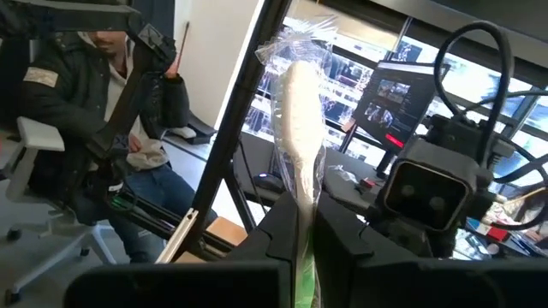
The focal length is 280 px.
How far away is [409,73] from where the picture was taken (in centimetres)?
102.7

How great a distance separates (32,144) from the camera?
843mm

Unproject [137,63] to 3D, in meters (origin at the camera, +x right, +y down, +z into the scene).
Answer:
(-0.287, -0.183, 0.557)

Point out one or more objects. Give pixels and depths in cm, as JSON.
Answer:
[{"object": "seated person", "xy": [95, 103], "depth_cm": 107.6}, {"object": "wrapped toothbrush", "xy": [300, 128], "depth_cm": 9.3}]

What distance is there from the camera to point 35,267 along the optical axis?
4.073 ft

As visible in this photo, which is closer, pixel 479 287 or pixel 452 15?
pixel 479 287

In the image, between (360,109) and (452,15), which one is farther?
(452,15)

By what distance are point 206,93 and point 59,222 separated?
264.6 centimetres

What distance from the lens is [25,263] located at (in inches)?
50.33

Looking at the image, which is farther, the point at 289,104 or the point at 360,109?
the point at 360,109

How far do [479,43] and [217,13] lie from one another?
2.891m

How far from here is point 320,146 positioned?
0.315ft

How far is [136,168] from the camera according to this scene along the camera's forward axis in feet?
3.718

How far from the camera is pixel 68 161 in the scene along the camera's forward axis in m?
1.007

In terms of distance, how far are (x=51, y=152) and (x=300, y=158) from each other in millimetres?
1234

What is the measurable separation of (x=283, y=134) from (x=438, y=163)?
0.129m

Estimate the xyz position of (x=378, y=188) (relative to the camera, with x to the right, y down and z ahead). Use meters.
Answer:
(0.389, 0.137, 1.087)

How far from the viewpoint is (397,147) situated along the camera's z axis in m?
0.960
